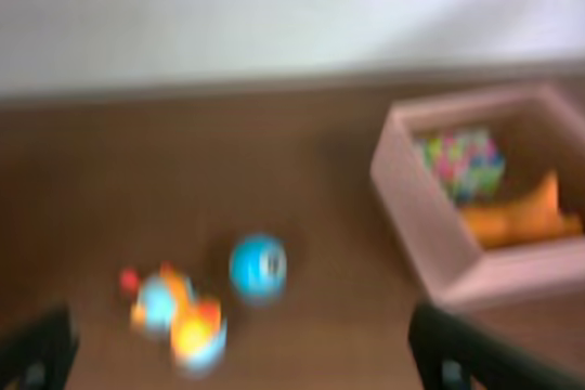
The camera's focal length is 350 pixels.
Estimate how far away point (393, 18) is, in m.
0.53
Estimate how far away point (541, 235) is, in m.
0.34
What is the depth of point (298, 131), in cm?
52.7
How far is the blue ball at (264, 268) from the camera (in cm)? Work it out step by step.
Real size ≈ 5.3 cm
Endpoints: (230, 268), (285, 268)
Apparent size = 285 - 230 = 55 px
Depth = focal length · real size / apparent size = 350 · 5.3 / 55 = 33.7 cm
